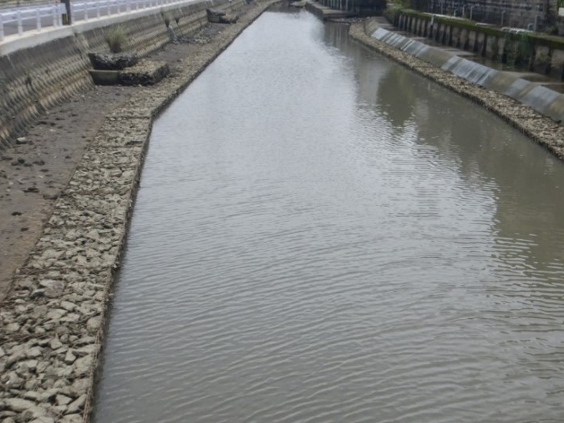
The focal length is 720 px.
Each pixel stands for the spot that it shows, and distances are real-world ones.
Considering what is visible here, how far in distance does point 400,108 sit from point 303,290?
583 inches

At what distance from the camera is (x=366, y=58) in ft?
120

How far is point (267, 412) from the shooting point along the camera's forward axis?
254 inches

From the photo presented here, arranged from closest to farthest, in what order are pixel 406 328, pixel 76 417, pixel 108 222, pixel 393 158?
1. pixel 76 417
2. pixel 406 328
3. pixel 108 222
4. pixel 393 158

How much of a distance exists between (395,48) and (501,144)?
874 inches

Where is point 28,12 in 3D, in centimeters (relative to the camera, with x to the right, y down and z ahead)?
(-725, -574, 2152)

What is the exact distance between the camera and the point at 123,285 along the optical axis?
929cm

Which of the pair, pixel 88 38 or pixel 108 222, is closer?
pixel 108 222

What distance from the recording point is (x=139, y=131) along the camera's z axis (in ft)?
57.6

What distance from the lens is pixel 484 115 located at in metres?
21.1

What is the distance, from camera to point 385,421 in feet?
20.5

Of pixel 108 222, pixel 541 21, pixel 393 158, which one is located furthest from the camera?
pixel 541 21

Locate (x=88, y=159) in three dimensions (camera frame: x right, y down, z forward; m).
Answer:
(-3.78, -1.04, 14.67)

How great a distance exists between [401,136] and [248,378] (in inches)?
490

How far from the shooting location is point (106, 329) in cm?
807

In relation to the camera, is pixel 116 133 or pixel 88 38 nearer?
pixel 116 133

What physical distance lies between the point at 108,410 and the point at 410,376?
2.83 meters

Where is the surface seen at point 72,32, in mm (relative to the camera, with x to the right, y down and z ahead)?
(-6613, -5699, 23679)

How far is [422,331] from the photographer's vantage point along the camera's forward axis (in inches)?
309

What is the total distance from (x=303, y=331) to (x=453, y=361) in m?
1.67

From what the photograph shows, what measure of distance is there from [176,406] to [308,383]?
1244 mm

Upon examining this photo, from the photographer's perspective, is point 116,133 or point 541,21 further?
point 541,21

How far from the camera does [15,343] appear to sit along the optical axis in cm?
720
